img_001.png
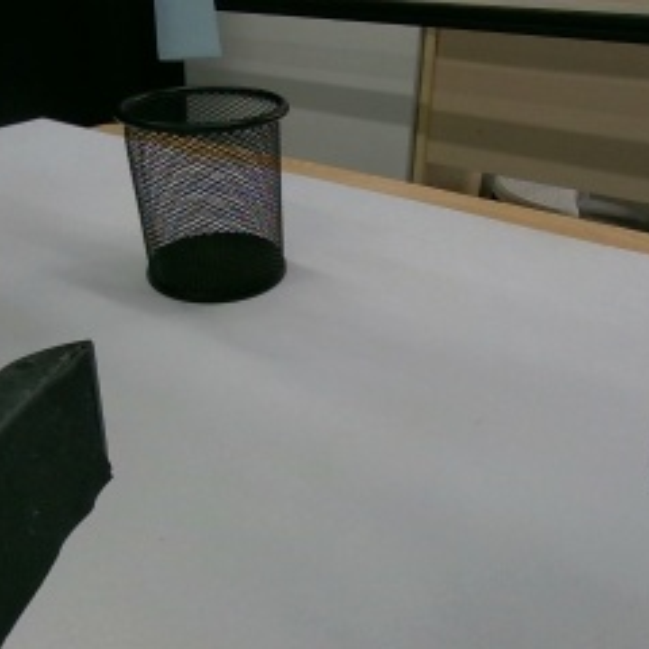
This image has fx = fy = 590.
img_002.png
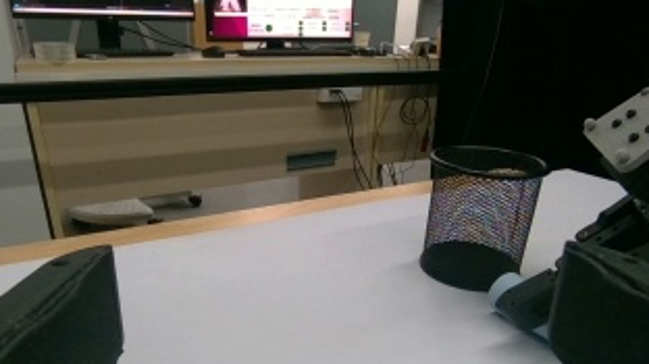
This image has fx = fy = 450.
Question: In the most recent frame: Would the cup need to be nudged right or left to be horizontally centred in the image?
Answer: left

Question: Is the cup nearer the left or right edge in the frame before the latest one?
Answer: left

